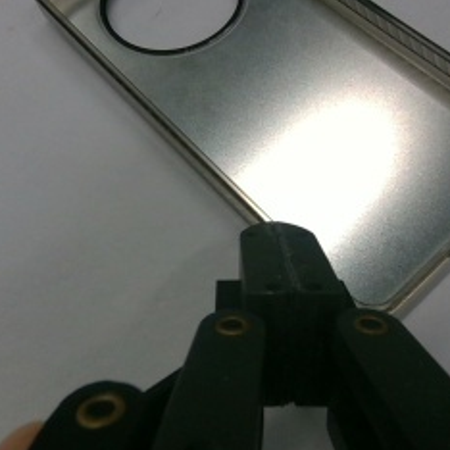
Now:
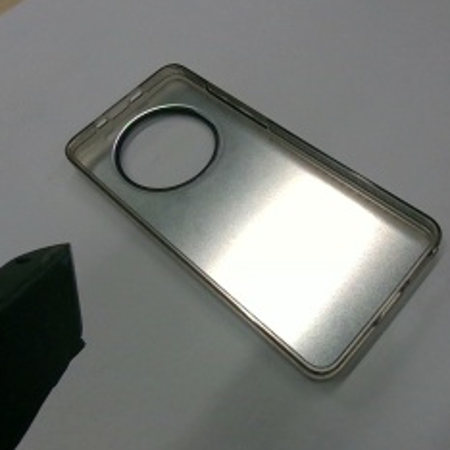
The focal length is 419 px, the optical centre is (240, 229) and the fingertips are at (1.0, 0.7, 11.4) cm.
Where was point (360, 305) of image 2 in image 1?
[426, 226]
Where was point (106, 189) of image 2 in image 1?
[89, 45]
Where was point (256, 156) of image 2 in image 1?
[294, 19]
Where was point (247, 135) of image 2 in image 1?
out of view
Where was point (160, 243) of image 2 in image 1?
[154, 121]
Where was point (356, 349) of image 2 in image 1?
[423, 283]
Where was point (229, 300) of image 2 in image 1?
[243, 201]
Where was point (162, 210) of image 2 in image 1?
[160, 79]
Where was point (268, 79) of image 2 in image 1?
out of view
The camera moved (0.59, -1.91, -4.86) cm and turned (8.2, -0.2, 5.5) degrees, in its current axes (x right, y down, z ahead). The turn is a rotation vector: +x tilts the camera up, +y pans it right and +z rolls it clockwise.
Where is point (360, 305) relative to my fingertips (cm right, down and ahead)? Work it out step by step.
Same point in image 1: (426, 226)
Lens distortion: small
With the camera's turn undone = (426, 226) rotated by (-8.2, 0.2, -5.5) degrees = (431, 268)
Disparity in x = 431 - 360 = 71 px
Pixels from centre = 431 - 240 = 191 px
Depth = (focal length · move right - pixels from centre · move ahead) / disparity = (419 · 0.59 - 191 · (-4.86)) / 71 = (247.21 - (-928.26)) / 71 = 1175.47 / 71 = 16.6 cm
Right of the camera = (x - centre x) · depth / focal length = (360 - 240) · 16.6 / 419 = 4.8 cm
Down from the camera = (y - centre y) · depth / focal length = (305 - 229) · 16.6 / 419 = 3.0 cm
From the fingertips = (right, down, depth) - fingertips = (4.8, 3.0, 16.6) - (1.0, 0.7, 11.4) = (3.8, 2.3, 5.2) cm
Between the fingers? no
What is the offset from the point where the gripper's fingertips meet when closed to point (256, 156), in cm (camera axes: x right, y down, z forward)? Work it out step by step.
Same point in image 1: (294, 19)
Lens distortion: small
With the camera's turn undone = (294, 19) rotated by (-8.2, 0.2, -5.5) degrees = (276, 85)
Disparity in y = 85 - 156 = -71 px
Pixels from centre = 85 - 229 = -144 px
Depth = (focal length · move down - pixels from centre · move ahead) / disparity = (419 · (-1.91) - (-144) · (-4.86)) / (-71) = (-800.29 - 699.84) / (-71) = -1500.13 / (-71) = 21.1 cm
Right of the camera = (x - centre x) · depth / focal length = (256 - 240) · 21.1 / 419 = 0.8 cm
Down from the camera = (y - centre y) · depth / focal length = (156 - 229) · 21.1 / 419 = -3.7 cm
From the fingertips = (right, down, depth) - fingertips = (0.8, -3.7, 21.1) - (1.0, 0.7, 11.4) = (-0.2, -4.4, 9.7) cm
Between the fingers? no
